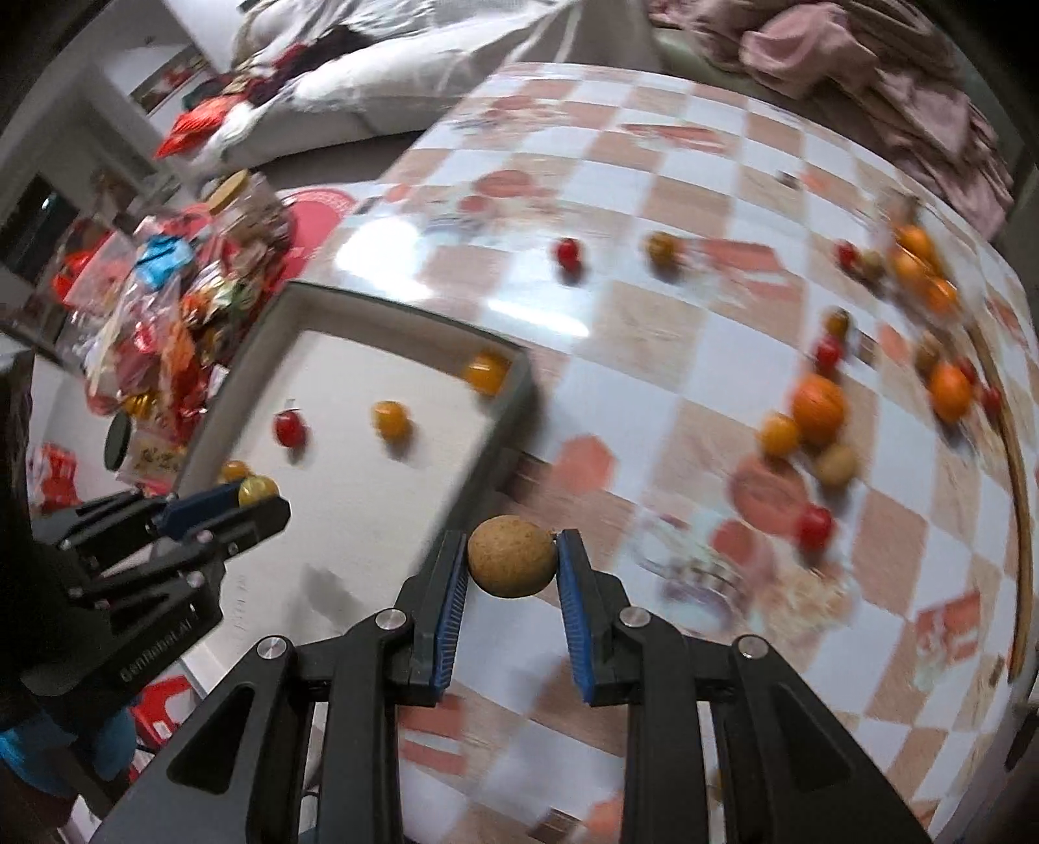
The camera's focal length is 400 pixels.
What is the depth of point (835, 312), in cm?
17.8
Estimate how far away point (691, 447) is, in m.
0.195
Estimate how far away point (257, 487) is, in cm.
16.2
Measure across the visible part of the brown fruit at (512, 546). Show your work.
Real span ≈ 2.5 cm
Opposite edges: (512, 515), (512, 598)
Span in the image = 598 - 515 = 83 px
